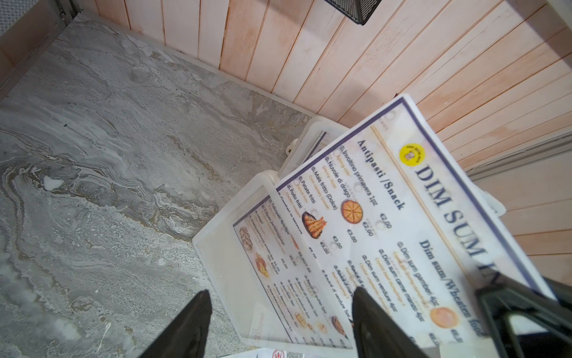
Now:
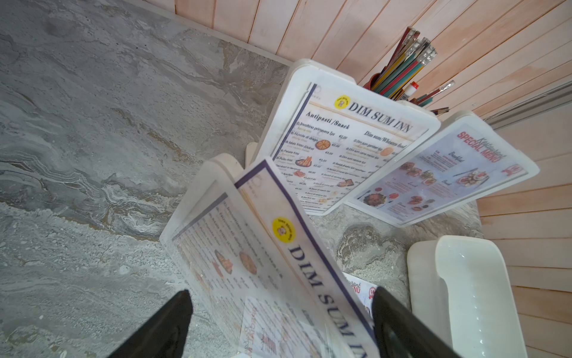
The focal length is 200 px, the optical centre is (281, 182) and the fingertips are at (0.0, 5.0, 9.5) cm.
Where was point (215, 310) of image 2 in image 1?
[230, 307]
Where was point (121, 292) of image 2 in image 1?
[157, 280]
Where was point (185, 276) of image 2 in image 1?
[208, 274]
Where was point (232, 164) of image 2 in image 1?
[273, 176]
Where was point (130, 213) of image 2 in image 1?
[172, 216]
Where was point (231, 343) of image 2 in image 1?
[240, 338]
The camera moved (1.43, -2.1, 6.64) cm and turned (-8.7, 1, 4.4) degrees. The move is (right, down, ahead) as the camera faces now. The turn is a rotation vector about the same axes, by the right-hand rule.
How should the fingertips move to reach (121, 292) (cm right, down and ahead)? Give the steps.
In image 1: (157, 280)
Lens distortion: small
Without the rotation = (157, 280) rotated by (8.7, -1, -4.4) degrees = (166, 254)
Parallax in x = 166 - 121 = 45 px
Pixels from centre = 166 - 281 = -115 px
Depth = (focal length × move right - pixels from centre × move ahead) / parallax = (200 × 1.43 - (-115) × 6.64) / 45 = (286 - (-763.6)) / 45 = 1049.6 / 45 = 23.3 cm
Right of the camera ≈ -18.6 cm
Down from the camera ≈ 11.9 cm
Offset = (right, down, depth) - fingertips = (-18.6, 11.9, 23.3) - (0.0, 5.0, 9.5) = (-18.6, 6.9, 13.8) cm
Would closing now pinch that exact spot? no
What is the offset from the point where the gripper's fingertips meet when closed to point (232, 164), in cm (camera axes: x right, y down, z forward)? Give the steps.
In image 1: (273, 176)
Lens distortion: small
Without the rotation = (273, 176) rotated by (8.7, -1, -4.4) degrees = (268, 146)
Parallax in x = 268 - 232 = 36 px
Pixels from centre = 268 - 281 = -13 px
Depth = (focal length × move right - pixels from centre × move ahead) / parallax = (200 × 1.43 - (-13) × 6.64) / 36 = (286 - (-86.32)) / 36 = 372.32 / 36 = 10.3 cm
Right of the camera = (x - centre x) × depth / focal length = (232 - 281) × 10.3 / 200 = -2.5 cm
Down from the camera = (y - centre y) × depth / focal length = (164 - 182) × 10.3 / 200 = -0.9 cm
Offset = (right, down, depth) - fingertips = (-2.5, -0.9, 10.3) - (0.0, 5.0, 9.5) = (-2.5, -5.9, 0.8) cm
Would closing now pinch that exact spot? no
